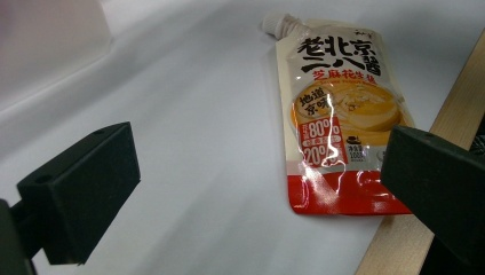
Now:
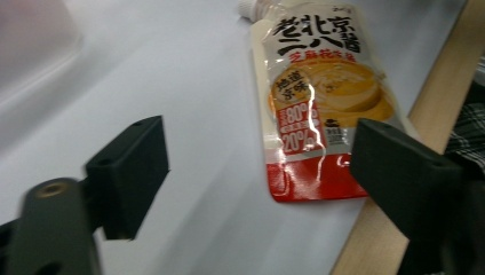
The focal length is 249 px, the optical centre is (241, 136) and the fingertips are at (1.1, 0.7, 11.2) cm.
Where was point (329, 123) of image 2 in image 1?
[351, 140]
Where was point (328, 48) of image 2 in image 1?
[351, 69]
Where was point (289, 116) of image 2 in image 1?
[312, 130]
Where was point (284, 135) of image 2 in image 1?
[305, 149]
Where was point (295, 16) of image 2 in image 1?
[319, 36]
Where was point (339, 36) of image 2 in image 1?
[360, 58]
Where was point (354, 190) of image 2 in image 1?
[373, 208]
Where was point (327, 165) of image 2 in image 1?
[348, 181]
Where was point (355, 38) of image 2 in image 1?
[375, 61]
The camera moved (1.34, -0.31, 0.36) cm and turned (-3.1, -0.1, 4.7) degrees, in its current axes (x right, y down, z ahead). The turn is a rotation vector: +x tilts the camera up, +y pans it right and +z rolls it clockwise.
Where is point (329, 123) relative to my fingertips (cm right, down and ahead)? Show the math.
In image 1: (351, 140)
Lens distortion: small
With the camera's turn undone = (351, 140) rotated by (3.1, 0.1, -4.7) degrees = (351, 117)
Parallax in x = 351 − 329 = 22 px
Pixels from centre = 351 − 241 = 110 px
Depth = (focal length × move right − pixels from centre × move ahead) ÷ parallax = (249 × 1.34 − 110 × 0.36) ÷ 22 = (333.66 − 39.6) ÷ 22 = 294.06 ÷ 22 = 13.4 cm
Right of the camera = (x − centre x) × depth ÷ focal length = (329 − 241) × 13.4 ÷ 249 = 4.7 cm
Down from the camera = (y − centre y) × depth ÷ focal length = (123 − 136) × 13.4 ÷ 249 = -0.7 cm
From the fingertips = (right, down, depth) − fingertips = (4.7, -0.7, 13.4) − (1.1, 0.7, 11.2) = (3.6, -1.4, 2.2) cm
Between the fingers? no
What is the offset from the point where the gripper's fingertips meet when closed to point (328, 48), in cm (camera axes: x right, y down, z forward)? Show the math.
In image 1: (351, 69)
Lens distortion: small
With the camera's turn undone = (351, 69) rotated by (3.1, 0.1, -4.7) degrees = (347, 45)
Parallax in x = 347 − 328 = 19 px
Pixels from centre = 347 − 241 = 106 px
Depth = (focal length × move right − pixels from centre × move ahead) ÷ parallax = (249 × 1.34 − 106 × 0.36) ÷ 19 = (333.66 − 38.16) ÷ 19 = 295.5 ÷ 19 = 15.6 cm
Right of the camera = (x − centre x) × depth ÷ focal length = (328 − 241) × 15.6 ÷ 249 = 5.5 cm
Down from the camera = (y − centre y) × depth ÷ focal length = (48 − 136) × 15.6 ÷ 249 = -5.5 cm
From the fingertips = (right, down, depth) − fingertips = (5.5, -5.5, 15.6) − (1.1, 0.7, 11.2) = (4.4, -6.2, 4.4) cm
Between the fingers? no
